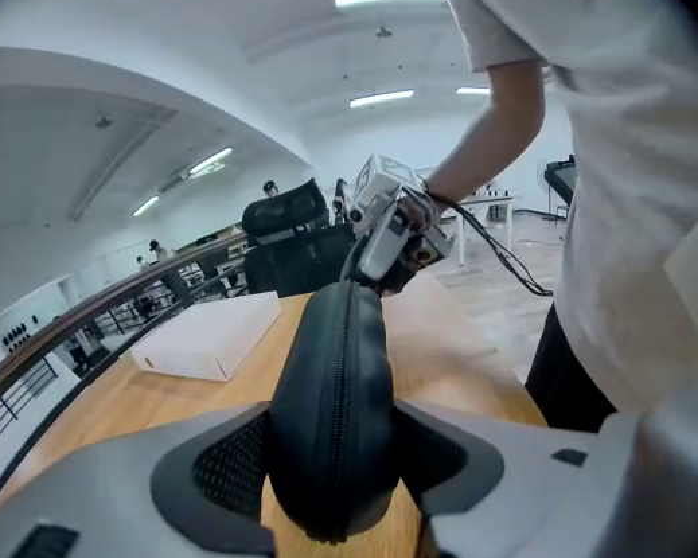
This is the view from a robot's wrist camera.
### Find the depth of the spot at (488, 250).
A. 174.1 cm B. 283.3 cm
B

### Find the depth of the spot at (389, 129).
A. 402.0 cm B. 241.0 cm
A

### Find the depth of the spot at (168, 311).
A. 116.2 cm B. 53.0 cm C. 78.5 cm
C

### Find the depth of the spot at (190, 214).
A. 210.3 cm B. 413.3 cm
B

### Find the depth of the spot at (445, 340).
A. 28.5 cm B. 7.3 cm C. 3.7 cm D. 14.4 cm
A

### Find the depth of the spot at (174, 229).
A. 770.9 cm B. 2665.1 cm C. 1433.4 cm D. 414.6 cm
D

